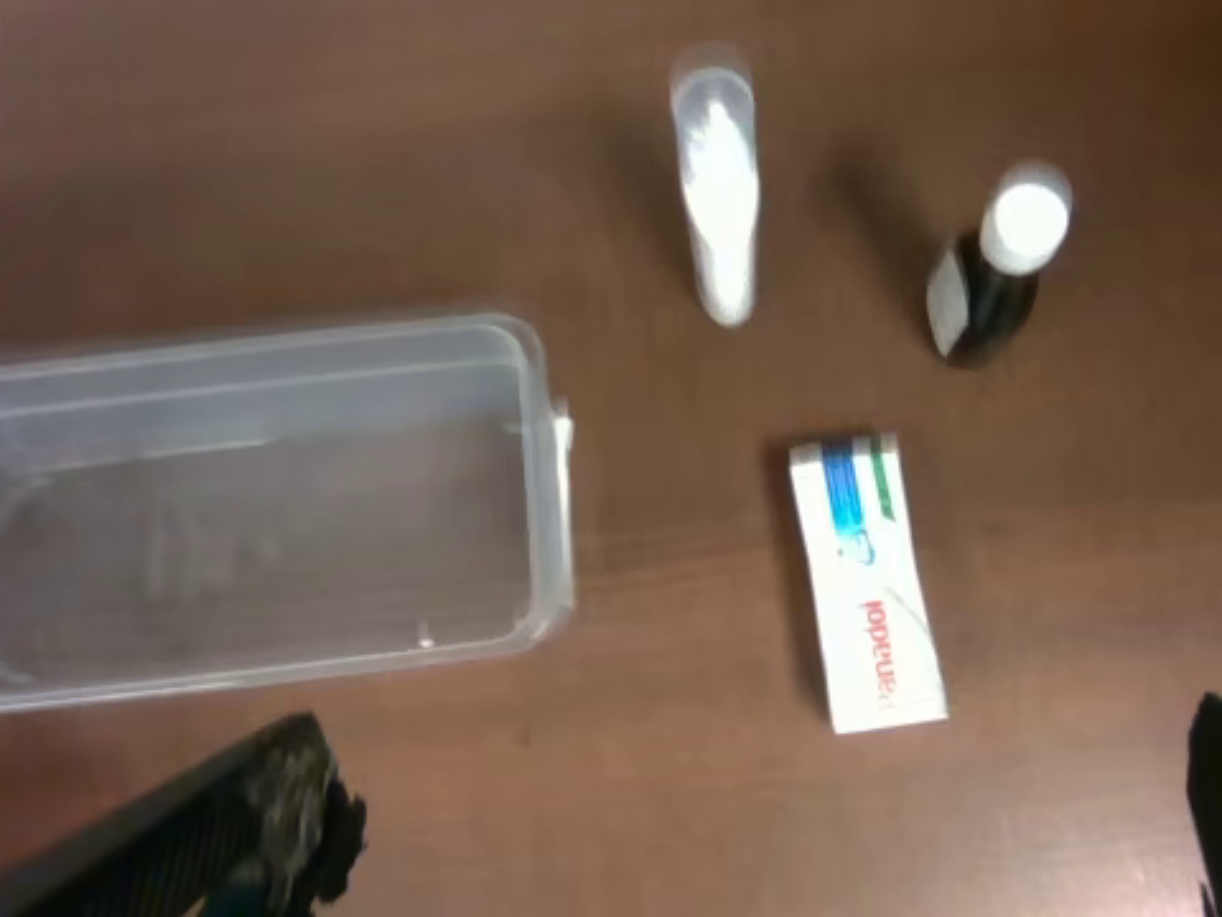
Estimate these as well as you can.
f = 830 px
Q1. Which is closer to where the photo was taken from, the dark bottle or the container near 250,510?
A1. the dark bottle

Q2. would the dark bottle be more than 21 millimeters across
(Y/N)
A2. Y

